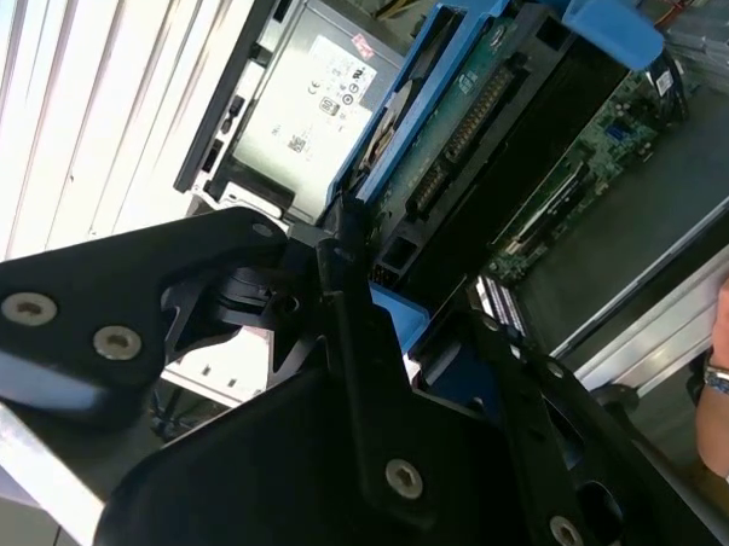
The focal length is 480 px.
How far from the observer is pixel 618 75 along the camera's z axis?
105mm

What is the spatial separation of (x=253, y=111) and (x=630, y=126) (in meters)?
0.355

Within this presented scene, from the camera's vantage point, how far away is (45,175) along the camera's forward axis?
52.0 centimetres

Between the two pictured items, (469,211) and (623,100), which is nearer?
(469,211)

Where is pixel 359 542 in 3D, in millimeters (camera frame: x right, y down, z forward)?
(-1, 36, 63)

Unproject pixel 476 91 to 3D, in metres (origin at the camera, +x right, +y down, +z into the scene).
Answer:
(0.027, -0.044, 0.116)

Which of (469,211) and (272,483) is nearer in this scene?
(272,483)

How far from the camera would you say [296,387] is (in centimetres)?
8.2

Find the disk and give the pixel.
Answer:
(496, 81)

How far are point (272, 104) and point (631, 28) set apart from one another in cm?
25.6

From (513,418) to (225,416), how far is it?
5.3cm

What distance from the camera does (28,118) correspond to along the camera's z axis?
1.594 feet

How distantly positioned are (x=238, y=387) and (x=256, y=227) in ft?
2.057

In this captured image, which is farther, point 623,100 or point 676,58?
point 623,100

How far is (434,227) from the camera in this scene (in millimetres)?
126

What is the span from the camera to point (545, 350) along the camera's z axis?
16.68 inches

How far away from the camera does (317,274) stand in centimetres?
11.5

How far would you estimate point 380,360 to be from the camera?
0.087 m
